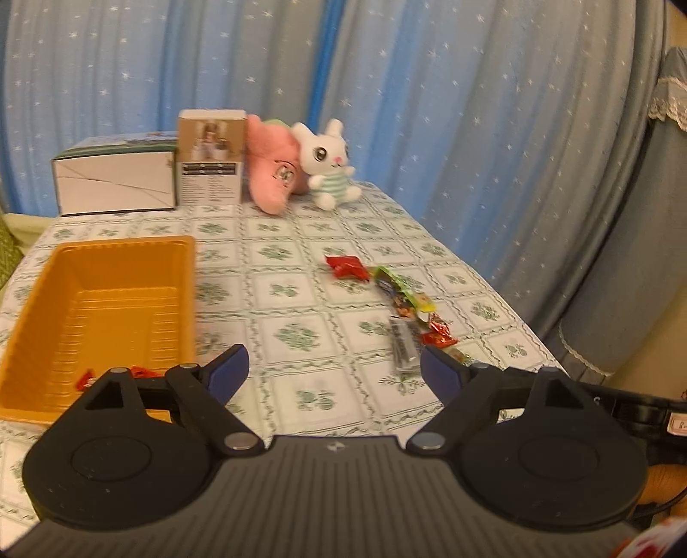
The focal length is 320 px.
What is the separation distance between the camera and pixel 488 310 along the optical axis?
1.567 feet

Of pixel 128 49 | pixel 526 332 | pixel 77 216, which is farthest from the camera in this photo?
pixel 128 49

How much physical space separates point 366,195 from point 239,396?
625 millimetres

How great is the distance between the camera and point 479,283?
0.54m

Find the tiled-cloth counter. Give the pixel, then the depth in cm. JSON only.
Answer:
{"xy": [301, 266], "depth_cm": 48.5}

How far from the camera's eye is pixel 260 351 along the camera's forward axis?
344 mm

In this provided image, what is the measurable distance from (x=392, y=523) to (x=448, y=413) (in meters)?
0.04

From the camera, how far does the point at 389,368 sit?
1.165 ft

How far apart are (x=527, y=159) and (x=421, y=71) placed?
18.81 inches

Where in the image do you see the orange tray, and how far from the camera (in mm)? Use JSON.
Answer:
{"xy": [107, 301], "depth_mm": 346}

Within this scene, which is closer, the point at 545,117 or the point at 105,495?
the point at 105,495

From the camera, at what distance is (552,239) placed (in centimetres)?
101.7

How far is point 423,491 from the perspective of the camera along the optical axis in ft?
0.15

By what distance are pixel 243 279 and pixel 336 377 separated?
196 mm

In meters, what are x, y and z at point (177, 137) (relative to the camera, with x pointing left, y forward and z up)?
(0.295, 0.515, 0.251)

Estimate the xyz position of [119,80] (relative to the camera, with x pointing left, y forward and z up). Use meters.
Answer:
(0.618, 0.639, 0.550)

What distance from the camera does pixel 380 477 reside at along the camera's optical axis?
50 millimetres

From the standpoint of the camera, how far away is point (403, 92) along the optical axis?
2.609 feet

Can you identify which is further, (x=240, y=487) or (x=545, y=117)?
(x=545, y=117)
